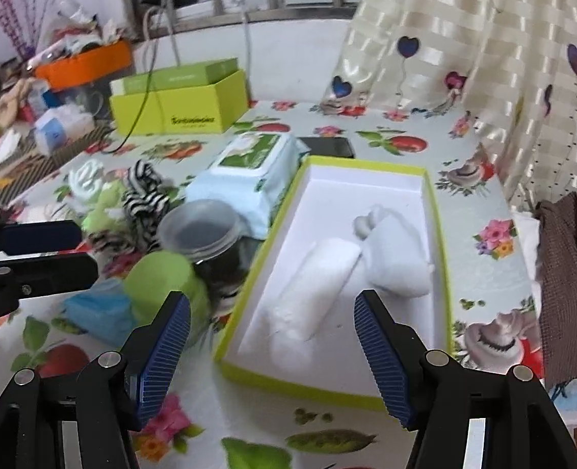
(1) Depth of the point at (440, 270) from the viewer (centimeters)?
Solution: around 23.9 centimeters
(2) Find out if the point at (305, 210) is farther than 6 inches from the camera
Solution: yes
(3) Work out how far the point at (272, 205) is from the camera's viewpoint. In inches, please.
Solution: around 11.7 inches
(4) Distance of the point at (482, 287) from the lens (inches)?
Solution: around 9.8 inches
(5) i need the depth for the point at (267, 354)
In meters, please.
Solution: around 0.219 meters
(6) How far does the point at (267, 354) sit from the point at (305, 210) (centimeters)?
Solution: around 17.7 centimeters
